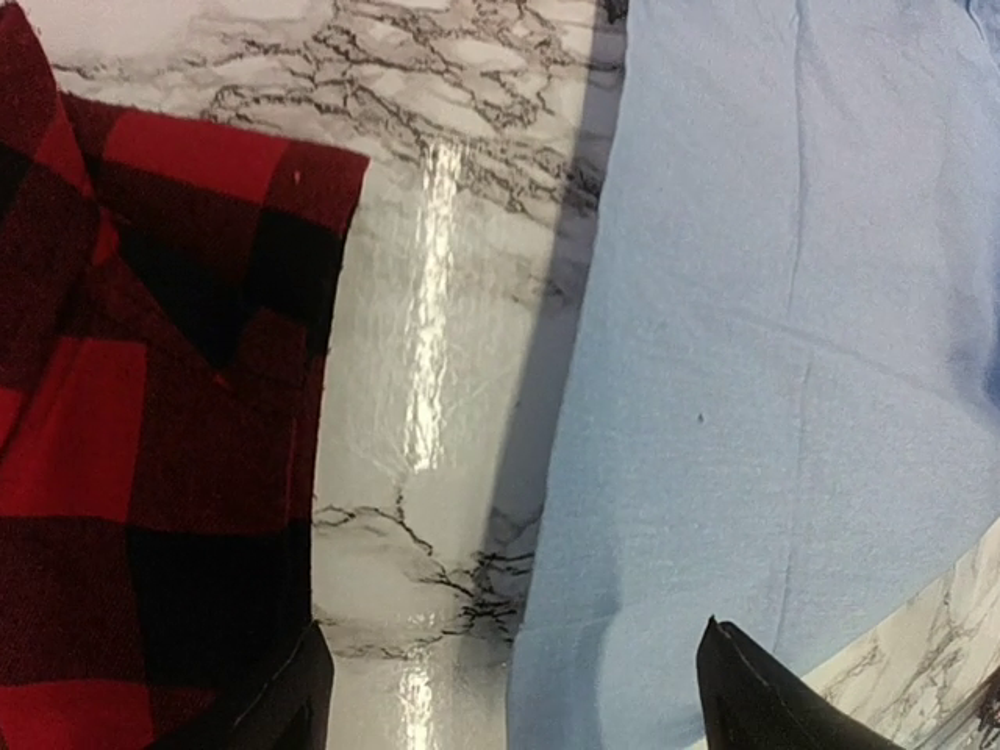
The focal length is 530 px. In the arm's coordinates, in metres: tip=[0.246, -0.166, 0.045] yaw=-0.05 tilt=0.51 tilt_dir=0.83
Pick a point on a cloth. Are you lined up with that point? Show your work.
Cloth: pixel (172, 249)
Spot straight below the gripper: (463, 582)
Offset right in the picture ≈ -0.063 m
Offset up in the picture ≈ 0.082 m
Picture right, in the arm's axes = (cos(yaw), sin(yaw)) = (cos(-0.05), sin(-0.05)) = (0.999, -0.050)
Picture up, in the arm's axes = (-sin(yaw), cos(yaw)) = (0.050, 0.999)
Move = offset right × picture right + offset up × picture up = -0.063 × (0.999, -0.050) + 0.082 × (0.050, 0.999) = (-0.059, 0.085) m
New position = tip + move = (0.246, -0.166) + (-0.059, 0.085) = (0.187, -0.081) m
Distance to move = √((-0.059)² + 0.085²) = 0.103 m
Lined up (within 0.02 m)? 0.103 ≥ 0.02, so no
